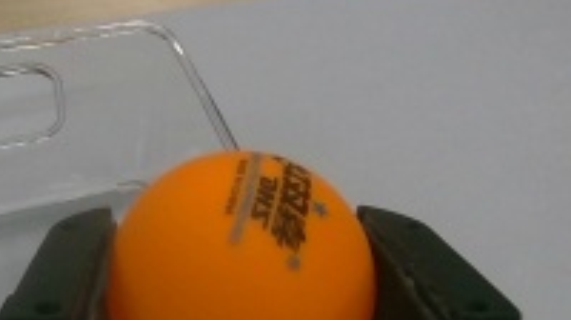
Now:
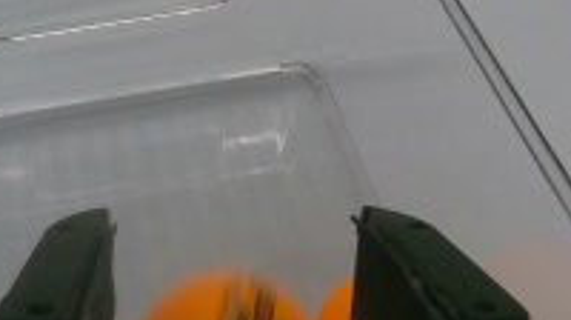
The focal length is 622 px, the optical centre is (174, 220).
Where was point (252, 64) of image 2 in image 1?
[93, 183]
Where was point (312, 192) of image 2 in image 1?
hidden
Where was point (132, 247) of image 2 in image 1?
out of view
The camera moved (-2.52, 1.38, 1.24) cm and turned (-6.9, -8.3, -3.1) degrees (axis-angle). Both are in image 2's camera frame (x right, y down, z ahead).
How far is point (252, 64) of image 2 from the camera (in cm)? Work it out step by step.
In image 1: (93, 183)
Lens distortion: small
Corrected for the turn = (93, 183) rotated by (6.9, 8.3, 3.1) degrees = (187, 105)
Shift in x = 187 − 252 = -65 px
Pixels from centre = 187 − 174 = 13 px
Depth = (focal length × move right − pixels from centre × move ahead) / shift = (622 × (-2.52) − 13 × 1.24) / (-65) = (-1567.44 − 16.12) / (-65) = -1583.56 / (-65) = 24.4 cm
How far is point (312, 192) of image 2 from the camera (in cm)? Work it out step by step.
In image 1: hidden, so can't triangulate
Depth by eye ≈ 21.3 cm
